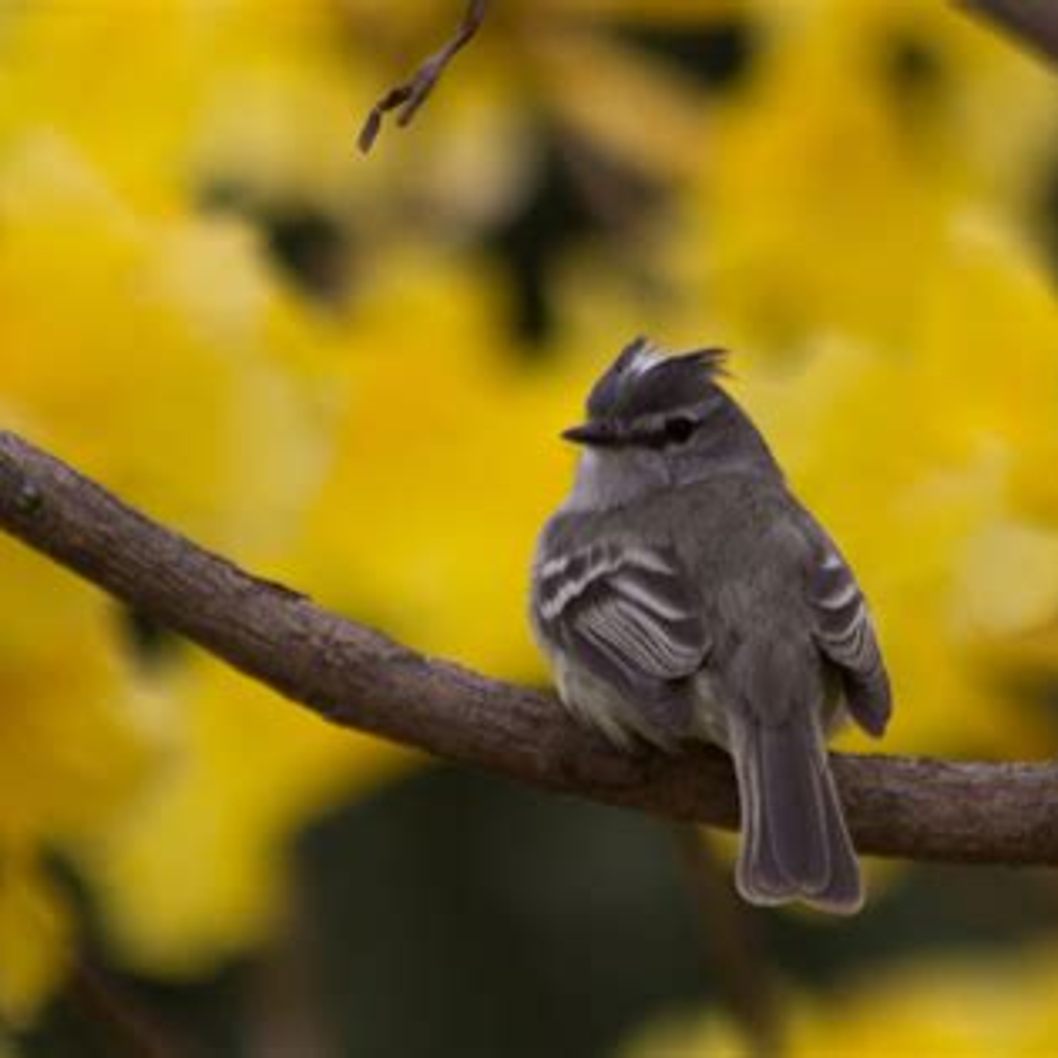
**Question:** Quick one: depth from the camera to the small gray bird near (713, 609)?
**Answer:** about 978 millimetres

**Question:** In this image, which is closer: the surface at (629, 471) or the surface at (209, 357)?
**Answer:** the surface at (209, 357)

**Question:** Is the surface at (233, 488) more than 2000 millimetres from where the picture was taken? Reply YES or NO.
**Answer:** NO

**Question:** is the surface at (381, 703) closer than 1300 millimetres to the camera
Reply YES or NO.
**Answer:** YES

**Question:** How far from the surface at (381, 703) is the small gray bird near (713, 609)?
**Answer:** about 233 millimetres

